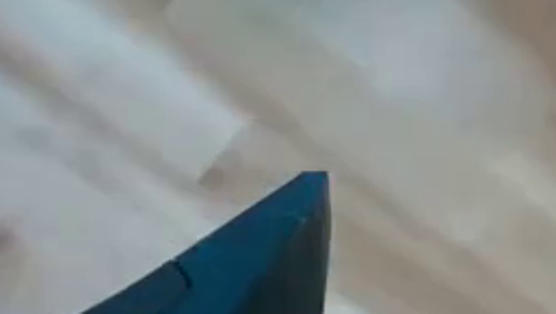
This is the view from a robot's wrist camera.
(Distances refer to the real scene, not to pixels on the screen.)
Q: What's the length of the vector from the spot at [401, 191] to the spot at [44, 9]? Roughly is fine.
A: Somewhere around 15 centimetres.
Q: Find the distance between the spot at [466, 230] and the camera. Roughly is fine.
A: 29 centimetres from the camera.
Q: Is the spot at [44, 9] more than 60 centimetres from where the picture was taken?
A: nope
